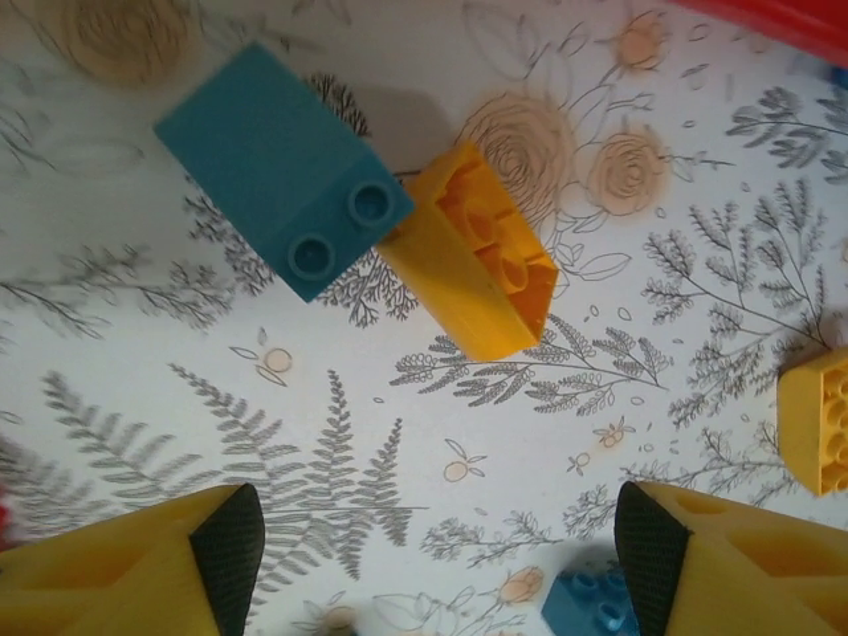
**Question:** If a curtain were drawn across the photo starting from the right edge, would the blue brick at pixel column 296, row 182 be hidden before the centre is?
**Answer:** No

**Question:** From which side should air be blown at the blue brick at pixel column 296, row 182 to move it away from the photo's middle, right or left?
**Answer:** Right

